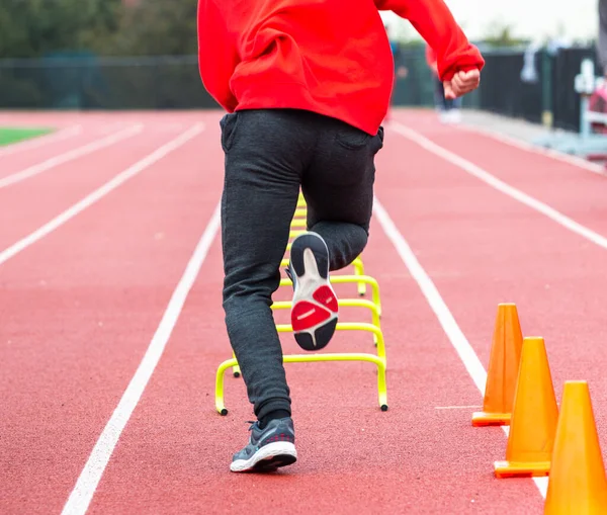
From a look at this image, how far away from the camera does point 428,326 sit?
11223 mm

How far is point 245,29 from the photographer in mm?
6448

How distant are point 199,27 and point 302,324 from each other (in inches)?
44.2

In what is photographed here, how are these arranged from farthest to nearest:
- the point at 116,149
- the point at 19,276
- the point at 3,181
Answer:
the point at 116,149 → the point at 3,181 → the point at 19,276

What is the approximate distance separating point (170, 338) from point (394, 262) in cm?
459

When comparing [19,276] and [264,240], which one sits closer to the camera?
[264,240]

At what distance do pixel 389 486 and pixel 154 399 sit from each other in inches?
96.5

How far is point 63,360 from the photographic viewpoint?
33.4 feet

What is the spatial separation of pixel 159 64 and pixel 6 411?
7040 centimetres

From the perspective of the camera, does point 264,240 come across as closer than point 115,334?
Yes

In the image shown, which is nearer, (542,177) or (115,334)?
(115,334)

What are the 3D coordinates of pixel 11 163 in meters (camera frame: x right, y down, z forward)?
(-5.48, -1.77, 35.04)

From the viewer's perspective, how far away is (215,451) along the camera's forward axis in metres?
7.19

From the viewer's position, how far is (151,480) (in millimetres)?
6646

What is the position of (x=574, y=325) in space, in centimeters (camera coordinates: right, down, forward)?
(160, 40, 1106)

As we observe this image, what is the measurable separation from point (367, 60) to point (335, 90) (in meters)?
0.17

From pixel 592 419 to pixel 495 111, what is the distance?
2005 inches

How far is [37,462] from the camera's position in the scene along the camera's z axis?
23.1ft

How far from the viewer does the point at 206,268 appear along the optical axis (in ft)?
49.6

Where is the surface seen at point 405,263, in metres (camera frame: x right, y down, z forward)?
(0.83, 0.05, 15.16)

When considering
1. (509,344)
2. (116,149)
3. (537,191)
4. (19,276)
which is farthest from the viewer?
(116,149)

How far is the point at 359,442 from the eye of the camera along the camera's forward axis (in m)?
7.34

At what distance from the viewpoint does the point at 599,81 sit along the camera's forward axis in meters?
30.6
